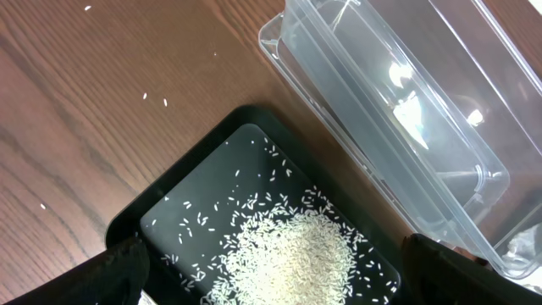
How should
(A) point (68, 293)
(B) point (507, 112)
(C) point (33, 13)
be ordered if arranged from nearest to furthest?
(A) point (68, 293) < (C) point (33, 13) < (B) point (507, 112)

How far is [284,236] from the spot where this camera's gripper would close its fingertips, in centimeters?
19.9

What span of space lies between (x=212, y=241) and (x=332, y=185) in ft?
0.456

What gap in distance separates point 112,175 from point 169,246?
0.298ft

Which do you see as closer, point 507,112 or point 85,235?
point 85,235

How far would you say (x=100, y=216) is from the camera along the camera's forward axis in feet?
0.879

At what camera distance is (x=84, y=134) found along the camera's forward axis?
275 mm

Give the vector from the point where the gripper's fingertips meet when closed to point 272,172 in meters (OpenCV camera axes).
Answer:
(0.000, -0.014, 0.197)

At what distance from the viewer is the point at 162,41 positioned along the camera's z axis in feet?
0.972

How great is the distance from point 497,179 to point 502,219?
1.88 inches

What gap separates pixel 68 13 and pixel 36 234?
0.744 ft

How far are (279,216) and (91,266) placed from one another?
22.5 centimetres

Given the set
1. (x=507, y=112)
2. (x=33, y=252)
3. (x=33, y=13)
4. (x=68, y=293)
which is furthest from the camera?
(x=507, y=112)

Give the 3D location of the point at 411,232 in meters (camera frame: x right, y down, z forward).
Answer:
(0.156, 0.090, 0.310)

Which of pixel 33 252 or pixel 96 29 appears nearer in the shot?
pixel 33 252

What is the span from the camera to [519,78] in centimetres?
36.0

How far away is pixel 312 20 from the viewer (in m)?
0.209

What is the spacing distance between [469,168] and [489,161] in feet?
0.093

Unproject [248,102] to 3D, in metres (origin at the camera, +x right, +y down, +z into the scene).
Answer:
(-0.027, -0.056, 0.303)

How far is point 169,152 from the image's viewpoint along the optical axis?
0.284 metres

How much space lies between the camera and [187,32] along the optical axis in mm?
301

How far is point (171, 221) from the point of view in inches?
10.76

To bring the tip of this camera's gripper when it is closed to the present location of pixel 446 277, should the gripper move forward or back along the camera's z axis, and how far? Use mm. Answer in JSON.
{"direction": "back", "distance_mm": 28}

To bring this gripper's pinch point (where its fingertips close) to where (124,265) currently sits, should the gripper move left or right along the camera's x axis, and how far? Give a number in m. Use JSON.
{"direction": "left", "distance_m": 0.045}

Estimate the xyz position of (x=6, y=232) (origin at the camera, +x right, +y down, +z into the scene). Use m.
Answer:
(-0.251, 0.074, 0.256)

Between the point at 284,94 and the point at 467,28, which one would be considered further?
the point at 467,28

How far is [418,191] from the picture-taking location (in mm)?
256
